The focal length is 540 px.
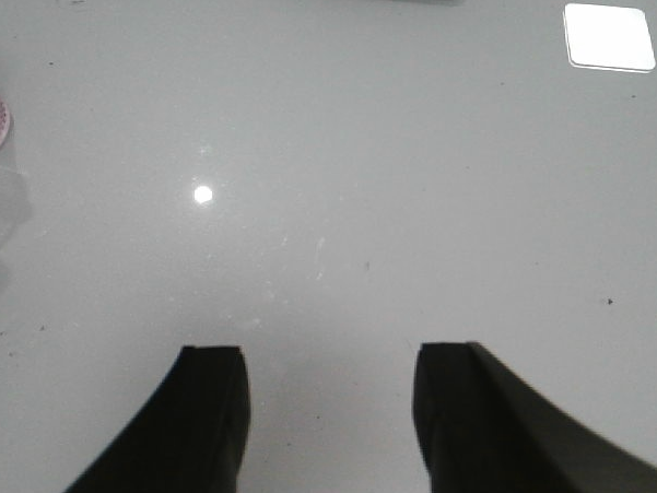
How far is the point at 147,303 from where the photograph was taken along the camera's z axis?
328mm

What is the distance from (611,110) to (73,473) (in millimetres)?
423

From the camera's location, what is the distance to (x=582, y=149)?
38.6 centimetres

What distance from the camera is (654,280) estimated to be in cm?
34.3

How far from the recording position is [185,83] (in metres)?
0.406

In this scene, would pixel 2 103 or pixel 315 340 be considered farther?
pixel 2 103

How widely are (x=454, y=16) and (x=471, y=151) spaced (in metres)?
0.134

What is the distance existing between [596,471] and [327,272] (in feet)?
0.888

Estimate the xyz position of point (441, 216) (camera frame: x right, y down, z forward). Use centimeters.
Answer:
(7.5, -2.0, 35.9)

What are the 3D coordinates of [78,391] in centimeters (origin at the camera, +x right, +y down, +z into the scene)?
(-14.1, 8.2, 30.4)

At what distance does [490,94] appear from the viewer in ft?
1.334

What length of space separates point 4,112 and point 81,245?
12.6 centimetres

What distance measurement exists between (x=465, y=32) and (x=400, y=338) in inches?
10.32

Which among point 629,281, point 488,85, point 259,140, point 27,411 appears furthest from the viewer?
point 488,85

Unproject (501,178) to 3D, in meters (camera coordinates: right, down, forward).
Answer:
(0.119, -0.047, 0.373)

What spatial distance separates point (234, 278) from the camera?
1.104ft

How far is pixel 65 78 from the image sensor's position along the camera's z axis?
406 millimetres

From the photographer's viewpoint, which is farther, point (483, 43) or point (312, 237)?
point (483, 43)

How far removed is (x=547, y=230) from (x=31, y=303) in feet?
1.075

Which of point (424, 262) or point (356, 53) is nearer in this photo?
point (424, 262)

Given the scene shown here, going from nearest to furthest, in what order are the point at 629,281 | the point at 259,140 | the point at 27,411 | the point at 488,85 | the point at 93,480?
the point at 93,480
the point at 27,411
the point at 629,281
the point at 259,140
the point at 488,85

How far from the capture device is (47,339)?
0.317m

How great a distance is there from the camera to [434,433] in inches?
3.75
